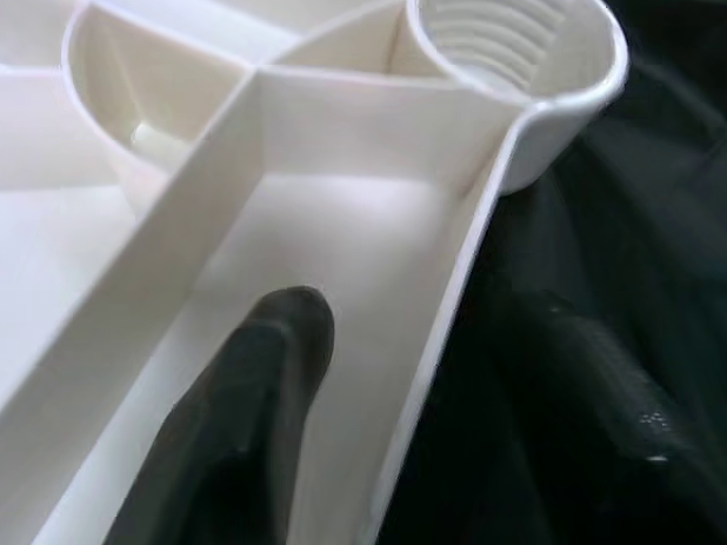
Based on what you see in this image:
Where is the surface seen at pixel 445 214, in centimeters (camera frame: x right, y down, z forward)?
(2.1, -1.5, 12.4)

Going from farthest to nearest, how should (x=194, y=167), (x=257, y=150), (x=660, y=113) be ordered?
(x=660, y=113), (x=257, y=150), (x=194, y=167)

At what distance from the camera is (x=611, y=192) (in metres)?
0.140

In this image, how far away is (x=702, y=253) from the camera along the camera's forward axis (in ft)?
0.439

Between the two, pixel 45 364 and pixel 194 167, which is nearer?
pixel 45 364

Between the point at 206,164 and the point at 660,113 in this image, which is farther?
the point at 660,113

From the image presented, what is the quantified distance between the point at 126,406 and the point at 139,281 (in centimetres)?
3.4

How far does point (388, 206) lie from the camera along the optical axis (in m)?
0.128

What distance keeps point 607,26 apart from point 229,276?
0.370 ft

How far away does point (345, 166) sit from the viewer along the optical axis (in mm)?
130

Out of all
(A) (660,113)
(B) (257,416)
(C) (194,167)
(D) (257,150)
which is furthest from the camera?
(A) (660,113)

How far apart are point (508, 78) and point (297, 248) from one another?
3.11 inches

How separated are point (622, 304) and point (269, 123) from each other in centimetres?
10.4

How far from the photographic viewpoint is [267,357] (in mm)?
65

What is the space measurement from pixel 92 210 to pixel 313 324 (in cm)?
7.6

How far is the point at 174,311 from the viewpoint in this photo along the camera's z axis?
0.115 m

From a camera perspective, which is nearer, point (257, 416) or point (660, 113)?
point (257, 416)

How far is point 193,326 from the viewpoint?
11.7 cm

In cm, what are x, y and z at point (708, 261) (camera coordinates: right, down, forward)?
(9.8, -0.3, 13.3)

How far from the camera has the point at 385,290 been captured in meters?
0.113

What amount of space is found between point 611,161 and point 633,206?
1.7 centimetres

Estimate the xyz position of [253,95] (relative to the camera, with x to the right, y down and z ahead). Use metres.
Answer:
(-0.028, -0.044, 0.119)

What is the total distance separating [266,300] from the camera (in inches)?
3.69
